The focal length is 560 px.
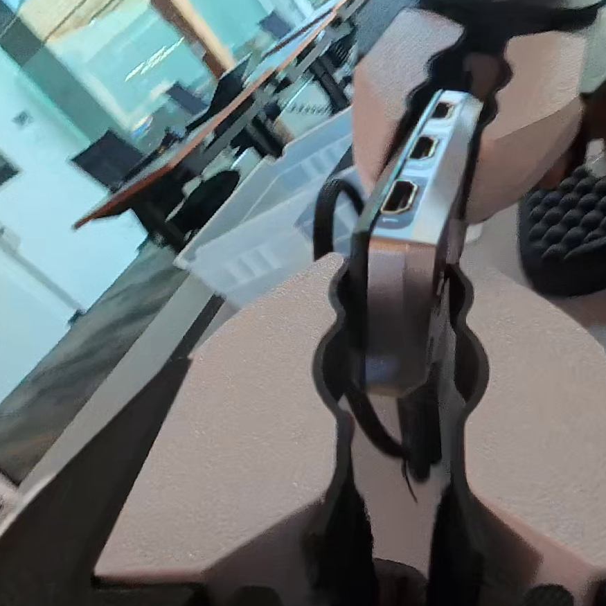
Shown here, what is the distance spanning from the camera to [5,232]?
5185mm

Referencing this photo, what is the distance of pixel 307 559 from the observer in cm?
7.1

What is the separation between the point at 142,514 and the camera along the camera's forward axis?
0.241 ft

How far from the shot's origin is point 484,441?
7.5cm

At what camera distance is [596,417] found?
7.5cm

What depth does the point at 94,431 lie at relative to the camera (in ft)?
2.212

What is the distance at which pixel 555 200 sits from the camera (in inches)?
13.93

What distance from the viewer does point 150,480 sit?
0.256 feet

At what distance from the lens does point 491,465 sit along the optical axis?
0.234ft
